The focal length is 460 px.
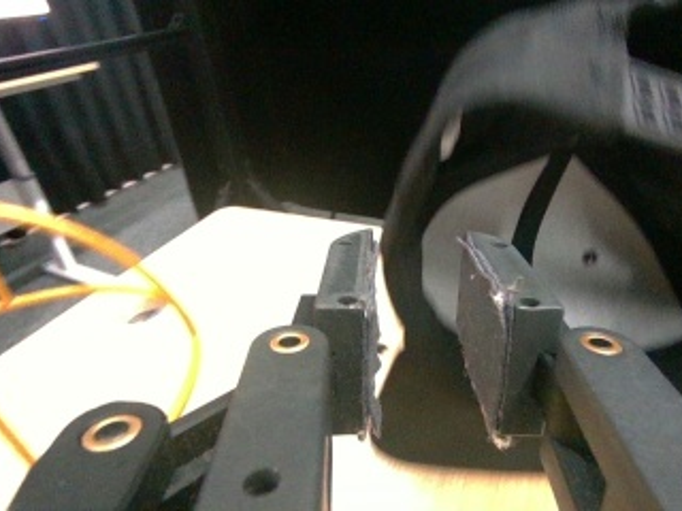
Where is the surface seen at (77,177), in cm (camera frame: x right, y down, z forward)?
(-123.9, -36.9, 227.7)

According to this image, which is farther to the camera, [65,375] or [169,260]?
[169,260]

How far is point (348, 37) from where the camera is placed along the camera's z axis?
56.01 inches

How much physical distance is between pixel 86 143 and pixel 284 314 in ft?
7.148

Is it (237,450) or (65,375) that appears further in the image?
(65,375)

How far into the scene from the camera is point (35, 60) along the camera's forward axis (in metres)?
1.080

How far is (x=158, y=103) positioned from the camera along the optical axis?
8.315 feet

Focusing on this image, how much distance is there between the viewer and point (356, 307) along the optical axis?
0.075 meters

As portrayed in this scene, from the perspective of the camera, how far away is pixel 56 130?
2.139m

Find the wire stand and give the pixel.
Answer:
(52,288)

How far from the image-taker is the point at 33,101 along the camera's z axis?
6.662 feet

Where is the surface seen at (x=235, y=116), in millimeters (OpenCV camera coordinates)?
(-357, -477, 1610)

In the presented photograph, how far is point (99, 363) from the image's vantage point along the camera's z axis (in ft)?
1.526

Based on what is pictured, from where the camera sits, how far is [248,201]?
1726 millimetres

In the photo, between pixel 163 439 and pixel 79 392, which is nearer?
pixel 163 439

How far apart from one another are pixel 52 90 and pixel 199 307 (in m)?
2.044

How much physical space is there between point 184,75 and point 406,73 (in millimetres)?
707

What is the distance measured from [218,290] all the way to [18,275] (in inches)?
67.19
